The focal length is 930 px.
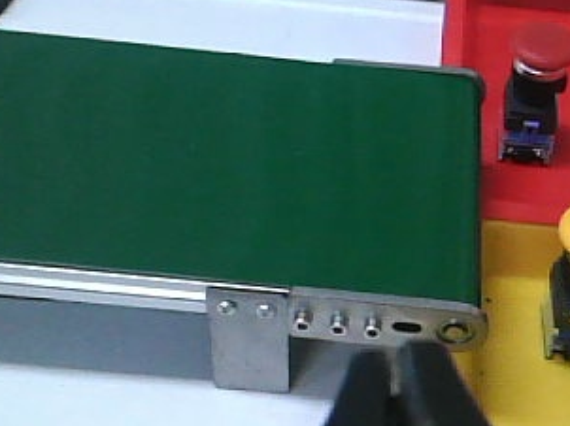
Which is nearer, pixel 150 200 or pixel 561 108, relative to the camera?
pixel 150 200

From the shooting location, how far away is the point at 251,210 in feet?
1.327

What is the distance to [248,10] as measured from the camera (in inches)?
24.86

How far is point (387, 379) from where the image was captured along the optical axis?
102 mm

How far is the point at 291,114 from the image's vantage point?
0.448m

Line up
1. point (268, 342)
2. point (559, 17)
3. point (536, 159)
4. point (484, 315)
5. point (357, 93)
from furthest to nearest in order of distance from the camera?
point (559, 17) > point (536, 159) > point (357, 93) > point (268, 342) > point (484, 315)

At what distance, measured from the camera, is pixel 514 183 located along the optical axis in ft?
1.665

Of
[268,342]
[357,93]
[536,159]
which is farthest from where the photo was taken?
[536,159]

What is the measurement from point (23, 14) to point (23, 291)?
0.293 m

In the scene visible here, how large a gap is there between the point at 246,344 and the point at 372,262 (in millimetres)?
64

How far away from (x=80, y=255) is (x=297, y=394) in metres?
0.114

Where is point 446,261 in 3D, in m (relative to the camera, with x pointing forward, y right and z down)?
(0.382, 0.067, 0.020)

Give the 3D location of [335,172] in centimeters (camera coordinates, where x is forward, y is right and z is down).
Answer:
(42.1, 2.3, -1.8)

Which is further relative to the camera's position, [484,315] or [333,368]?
[333,368]

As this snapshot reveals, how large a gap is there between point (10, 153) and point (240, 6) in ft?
0.825

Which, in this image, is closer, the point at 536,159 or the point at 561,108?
the point at 536,159

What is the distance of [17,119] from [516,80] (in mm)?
251

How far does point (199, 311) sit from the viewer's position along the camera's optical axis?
0.389 meters

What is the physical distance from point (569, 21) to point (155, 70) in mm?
302

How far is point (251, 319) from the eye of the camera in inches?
15.19

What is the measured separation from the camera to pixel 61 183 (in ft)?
1.366

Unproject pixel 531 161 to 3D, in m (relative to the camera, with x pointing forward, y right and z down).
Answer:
(0.515, 0.139, -0.029)

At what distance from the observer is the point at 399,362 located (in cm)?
10.7
